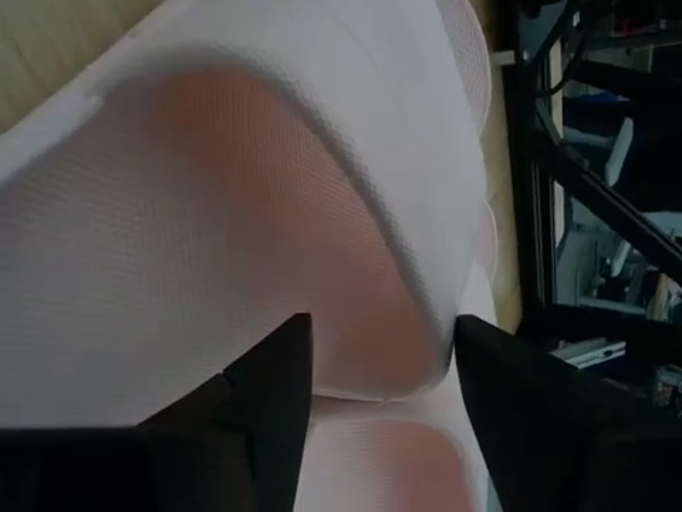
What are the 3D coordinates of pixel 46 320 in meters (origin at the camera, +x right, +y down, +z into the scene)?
(-0.061, 0.013, 0.095)

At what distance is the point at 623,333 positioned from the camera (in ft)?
1.63

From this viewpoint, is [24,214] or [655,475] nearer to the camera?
[655,475]

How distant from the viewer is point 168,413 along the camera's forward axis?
0.06 m

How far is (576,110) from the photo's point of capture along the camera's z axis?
168.8 centimetres

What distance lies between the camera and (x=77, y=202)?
9.5 centimetres

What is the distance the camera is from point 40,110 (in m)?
0.09

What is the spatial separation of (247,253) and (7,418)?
0.07 meters

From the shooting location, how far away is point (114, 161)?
0.10 meters

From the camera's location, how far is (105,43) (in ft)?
0.33

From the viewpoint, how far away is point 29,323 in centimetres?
9.2

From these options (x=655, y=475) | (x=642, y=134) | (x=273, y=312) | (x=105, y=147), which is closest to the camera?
(x=655, y=475)

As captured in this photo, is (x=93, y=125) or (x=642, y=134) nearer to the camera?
(x=93, y=125)

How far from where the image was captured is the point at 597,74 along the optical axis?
1711mm

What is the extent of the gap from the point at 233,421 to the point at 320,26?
6.9 centimetres

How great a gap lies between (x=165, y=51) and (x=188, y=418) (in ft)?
0.19

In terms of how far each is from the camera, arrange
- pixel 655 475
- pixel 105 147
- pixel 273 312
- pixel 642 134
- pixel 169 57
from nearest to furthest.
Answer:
1. pixel 655 475
2. pixel 169 57
3. pixel 105 147
4. pixel 273 312
5. pixel 642 134

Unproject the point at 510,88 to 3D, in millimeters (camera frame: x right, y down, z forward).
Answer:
(150, -147, 405)

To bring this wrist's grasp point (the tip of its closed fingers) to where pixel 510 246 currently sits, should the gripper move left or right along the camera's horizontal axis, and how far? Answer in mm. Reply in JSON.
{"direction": "right", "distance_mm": 174}

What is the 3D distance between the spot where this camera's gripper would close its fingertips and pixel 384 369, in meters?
0.02

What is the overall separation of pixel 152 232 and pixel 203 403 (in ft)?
0.19

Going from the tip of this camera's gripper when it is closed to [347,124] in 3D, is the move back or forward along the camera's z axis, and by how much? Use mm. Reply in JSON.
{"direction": "back", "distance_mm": 28}

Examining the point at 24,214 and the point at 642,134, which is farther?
the point at 642,134

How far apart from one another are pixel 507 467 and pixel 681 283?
0.46 m

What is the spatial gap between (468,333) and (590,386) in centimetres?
3.0

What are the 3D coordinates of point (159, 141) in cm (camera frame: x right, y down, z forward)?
(-4.1, -2.6, 10.4)

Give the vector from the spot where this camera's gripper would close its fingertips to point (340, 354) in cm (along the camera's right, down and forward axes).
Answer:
(-1.1, 0.8, 2.4)
